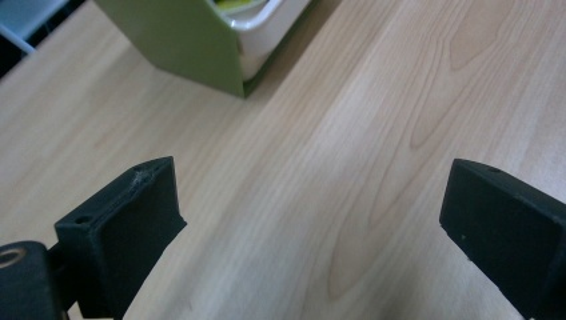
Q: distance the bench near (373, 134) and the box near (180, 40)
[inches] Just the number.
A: 5.4
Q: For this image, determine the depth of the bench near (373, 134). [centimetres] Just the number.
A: 17.0
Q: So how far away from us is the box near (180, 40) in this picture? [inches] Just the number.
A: 7.4
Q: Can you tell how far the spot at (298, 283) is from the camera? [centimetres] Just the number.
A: 14.4
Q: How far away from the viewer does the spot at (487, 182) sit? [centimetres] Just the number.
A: 7.5
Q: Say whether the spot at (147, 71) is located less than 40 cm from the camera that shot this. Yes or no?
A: yes
